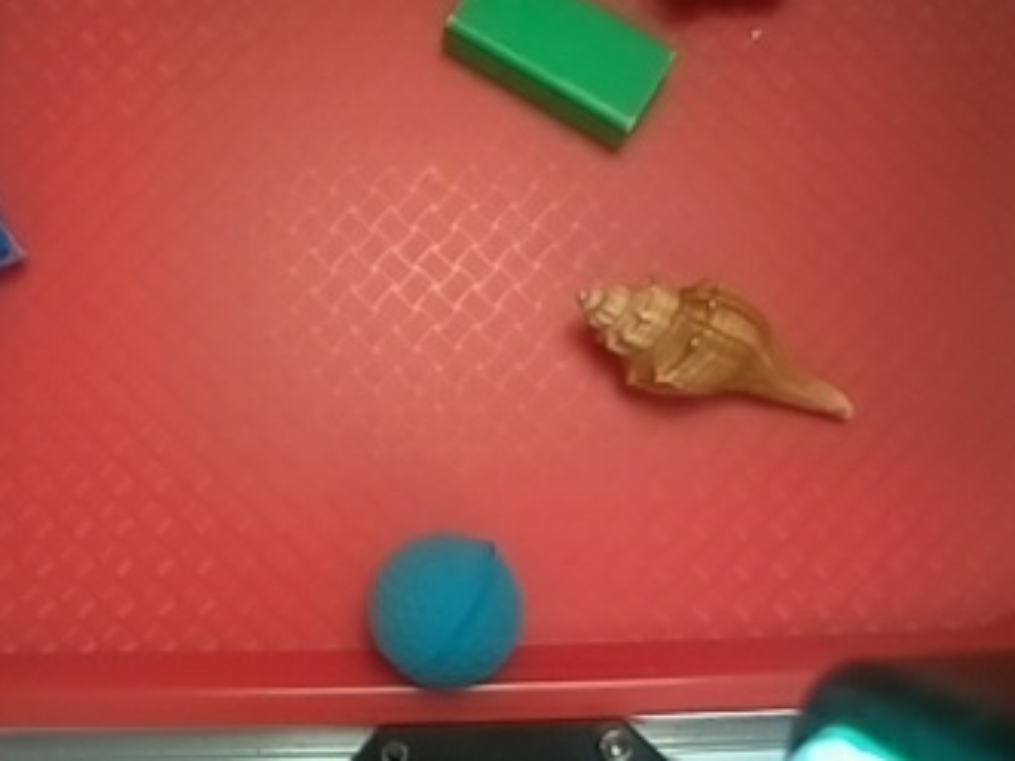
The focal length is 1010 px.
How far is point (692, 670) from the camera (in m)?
0.280
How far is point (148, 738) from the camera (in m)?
0.284
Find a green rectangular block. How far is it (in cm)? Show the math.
Position in the image: (521, 29)
Edges: (529, 96), (583, 1)
Size in pixels = √((583 − 529)² + (96 − 1)²) = 109 px
Actual size ≈ 3.0 cm
Depth = focal length × actual size / size in pixels = 1010 × 3.0 / 109 = 27.8 cm
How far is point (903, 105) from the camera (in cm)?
29.8
